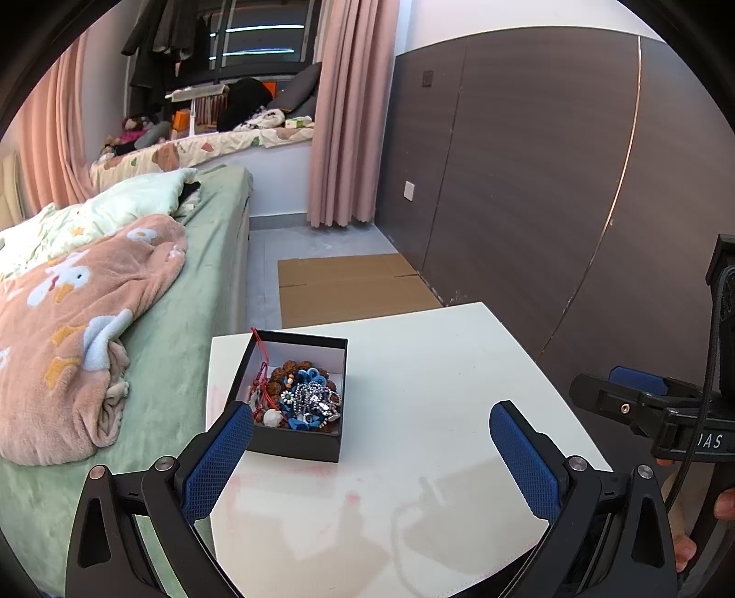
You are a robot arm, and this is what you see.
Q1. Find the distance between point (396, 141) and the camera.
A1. 134.9 centimeters

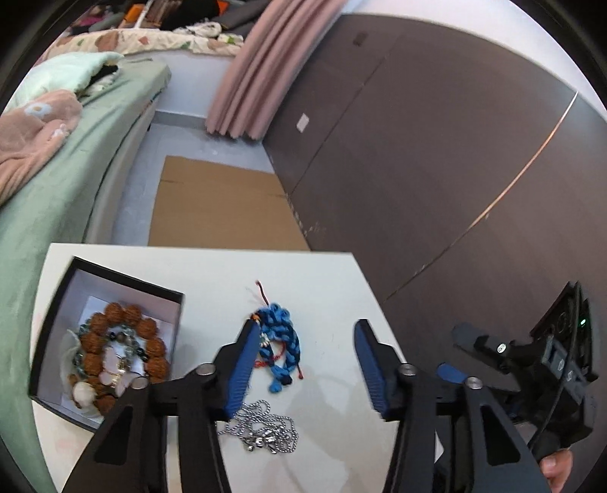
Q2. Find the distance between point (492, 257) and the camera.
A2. 44.5 centimeters

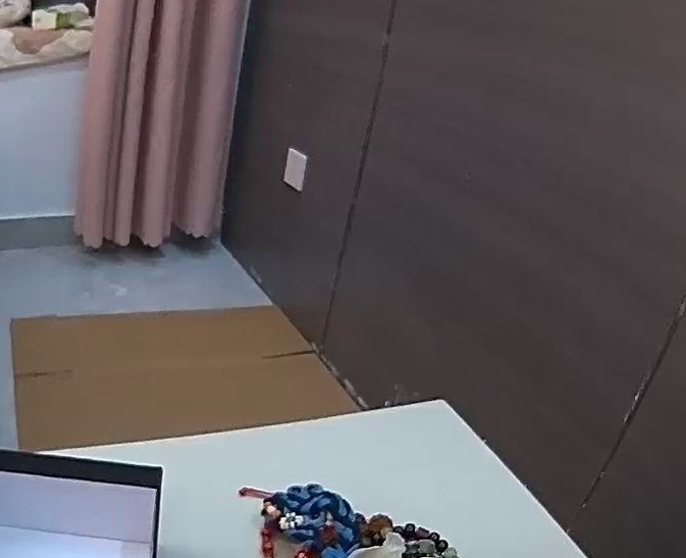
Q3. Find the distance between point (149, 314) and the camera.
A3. 143.8 centimeters

